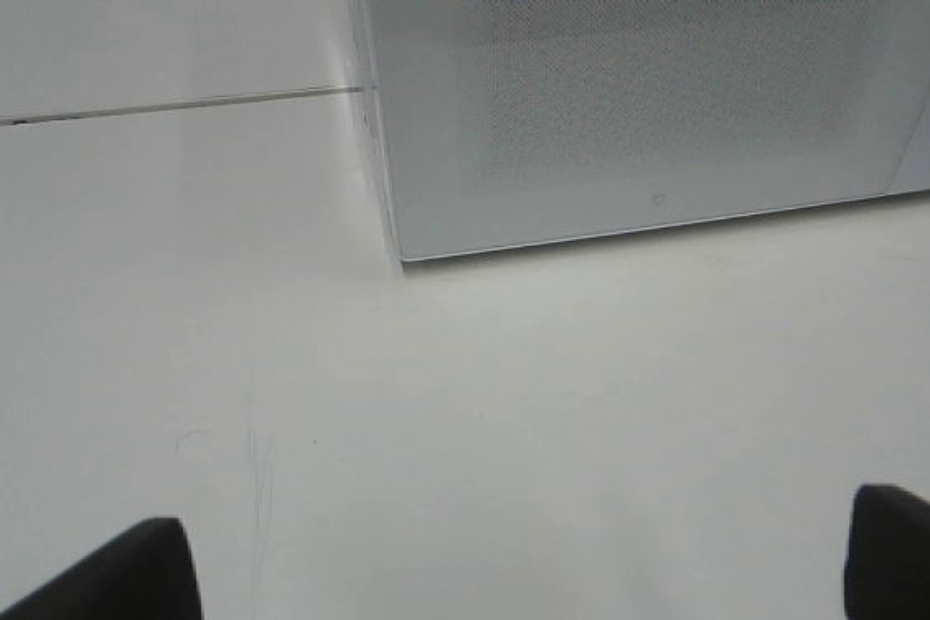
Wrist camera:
How far are the pincers' tips from the microwave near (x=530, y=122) in cm?
39.2 cm

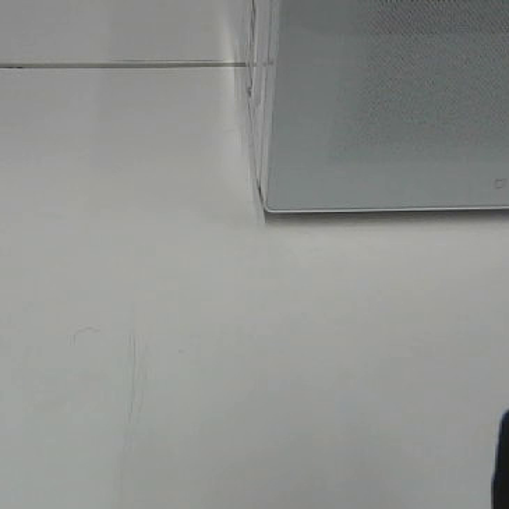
How far are the pincers' tips from the microwave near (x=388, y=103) in cm?
39.1 cm

